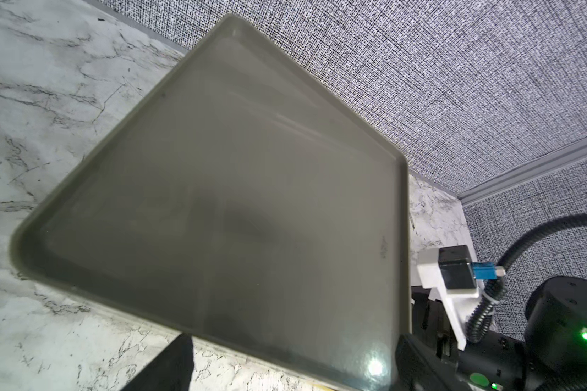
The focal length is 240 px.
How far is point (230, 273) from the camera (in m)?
0.119
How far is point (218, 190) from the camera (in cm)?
12.9
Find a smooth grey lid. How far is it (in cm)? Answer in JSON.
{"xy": [225, 222], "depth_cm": 12.6}
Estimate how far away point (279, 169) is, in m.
0.155
